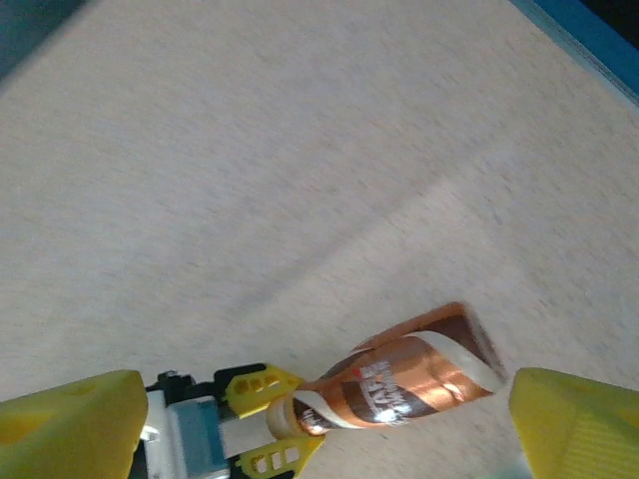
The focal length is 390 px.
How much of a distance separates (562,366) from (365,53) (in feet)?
1.06

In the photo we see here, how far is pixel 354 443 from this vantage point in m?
0.32

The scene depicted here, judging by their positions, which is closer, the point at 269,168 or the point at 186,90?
the point at 269,168

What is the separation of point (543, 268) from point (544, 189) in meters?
0.06

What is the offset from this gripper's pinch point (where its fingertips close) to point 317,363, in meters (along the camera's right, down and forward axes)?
(-0.005, 0.072, 0.252)

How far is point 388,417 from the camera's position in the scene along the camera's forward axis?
0.23m

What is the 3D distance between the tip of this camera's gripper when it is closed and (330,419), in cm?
18.3

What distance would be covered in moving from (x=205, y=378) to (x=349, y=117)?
288 mm

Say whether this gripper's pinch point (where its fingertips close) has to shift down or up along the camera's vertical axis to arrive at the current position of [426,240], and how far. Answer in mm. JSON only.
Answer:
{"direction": "up", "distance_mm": 37}

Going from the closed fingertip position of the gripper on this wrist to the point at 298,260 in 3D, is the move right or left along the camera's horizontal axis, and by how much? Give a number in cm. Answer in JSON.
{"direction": "left", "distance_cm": 2.3}

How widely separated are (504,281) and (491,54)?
0.20 meters

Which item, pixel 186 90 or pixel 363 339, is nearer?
pixel 363 339

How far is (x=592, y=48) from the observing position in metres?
0.32

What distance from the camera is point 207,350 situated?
0.38 metres

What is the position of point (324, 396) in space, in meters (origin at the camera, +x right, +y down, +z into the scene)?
(0.003, 0.102, 0.259)

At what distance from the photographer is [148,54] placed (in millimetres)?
474

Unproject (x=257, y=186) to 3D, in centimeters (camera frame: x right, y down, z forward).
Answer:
(-6.4, -5.8, 39.5)

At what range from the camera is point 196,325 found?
15.34 inches

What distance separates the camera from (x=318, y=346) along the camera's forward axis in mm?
347

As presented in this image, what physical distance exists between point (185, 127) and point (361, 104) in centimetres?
20.1

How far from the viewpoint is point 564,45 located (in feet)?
1.07

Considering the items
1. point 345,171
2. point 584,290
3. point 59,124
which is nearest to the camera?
point 584,290

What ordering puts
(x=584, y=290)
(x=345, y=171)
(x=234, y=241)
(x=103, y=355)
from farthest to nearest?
1. (x=103, y=355)
2. (x=234, y=241)
3. (x=345, y=171)
4. (x=584, y=290)

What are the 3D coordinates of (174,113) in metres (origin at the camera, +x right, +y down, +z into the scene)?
(-0.168, -0.149, 0.445)

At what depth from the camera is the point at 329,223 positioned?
36.4 centimetres

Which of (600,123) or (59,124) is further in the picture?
(59,124)

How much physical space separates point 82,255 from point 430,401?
41.9 centimetres
